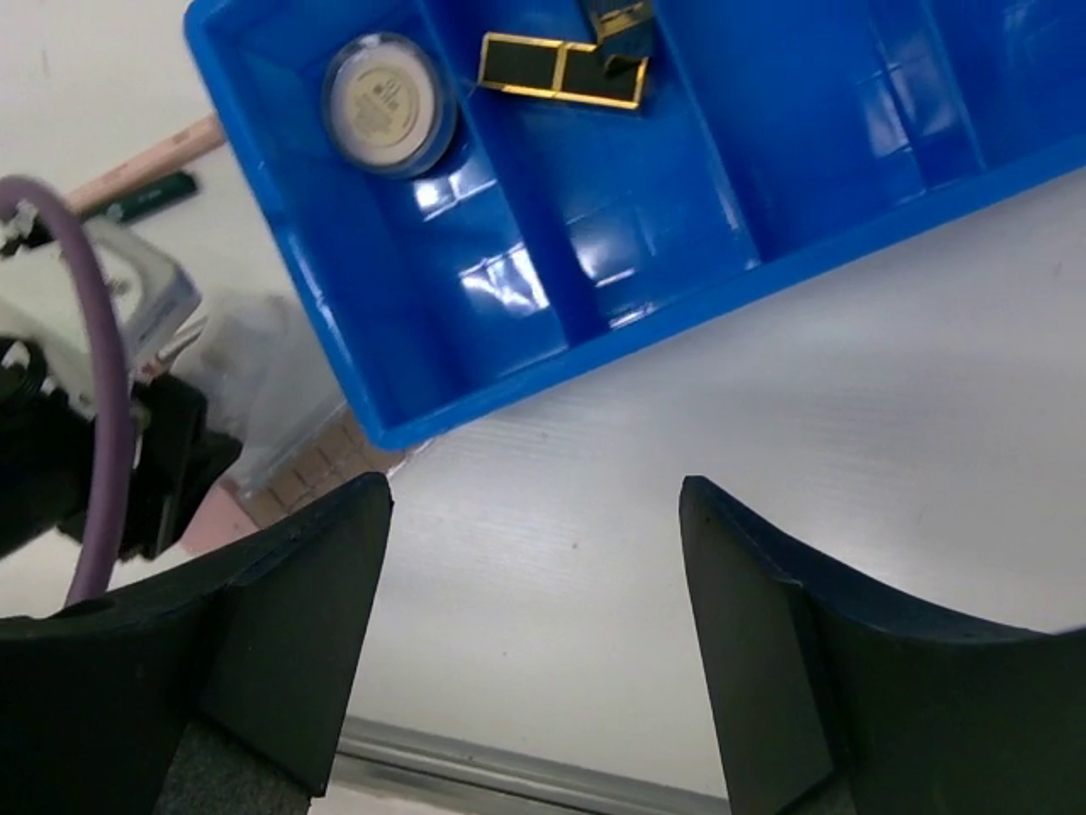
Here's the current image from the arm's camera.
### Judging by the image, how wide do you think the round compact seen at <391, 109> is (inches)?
~2.2 in

